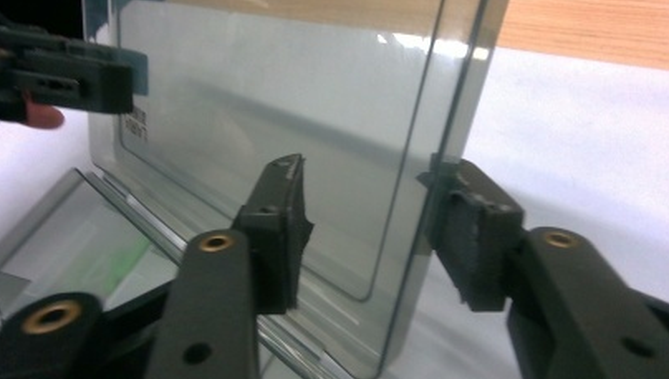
Question: More than 100 mm between the camera and the surface at <138, 315>? Reply YES or NO.
Answer: NO

Question: Distance from camera to the surface at <570, 169>: does it exceed 80 mm? Reply YES or NO.
Answer: YES

Question: Does the gap between the lens and the surface at <90, 111> exceed 300 mm? Reply YES or NO.
Answer: NO

